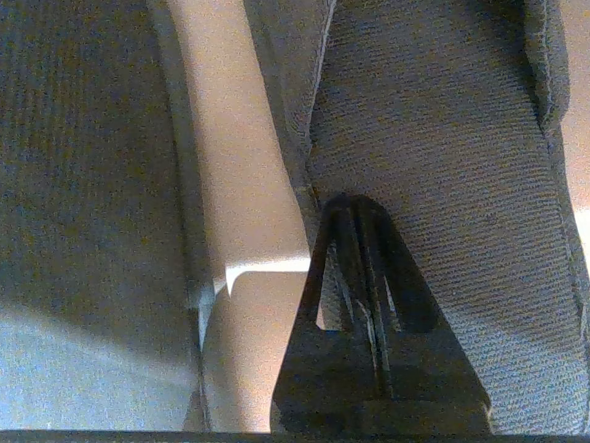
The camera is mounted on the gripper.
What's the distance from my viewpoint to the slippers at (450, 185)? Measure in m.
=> About 0.135 m from the camera.
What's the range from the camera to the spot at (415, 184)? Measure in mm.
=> Depth: 136 mm.
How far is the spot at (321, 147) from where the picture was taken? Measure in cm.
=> Approximately 14.1 cm.
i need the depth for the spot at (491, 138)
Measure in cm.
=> 14.0 cm, roughly.
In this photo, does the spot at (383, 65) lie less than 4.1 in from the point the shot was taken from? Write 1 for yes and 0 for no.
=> 0
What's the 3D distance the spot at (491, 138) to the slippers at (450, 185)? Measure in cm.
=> Looks like 2.6 cm.
